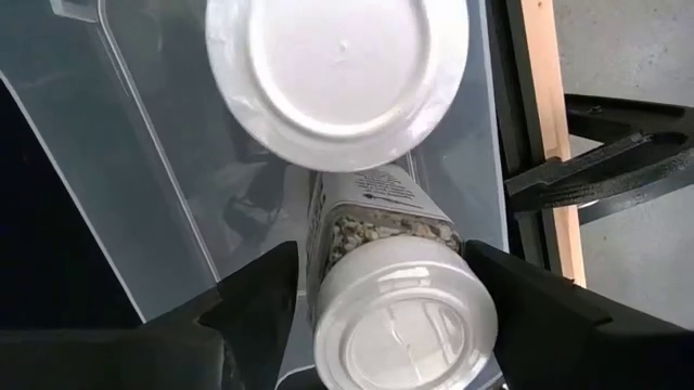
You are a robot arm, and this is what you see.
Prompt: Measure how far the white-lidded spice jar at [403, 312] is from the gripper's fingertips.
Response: The Euclidean distance from the gripper fingertips to the white-lidded spice jar at [403, 312] is 36 millimetres.

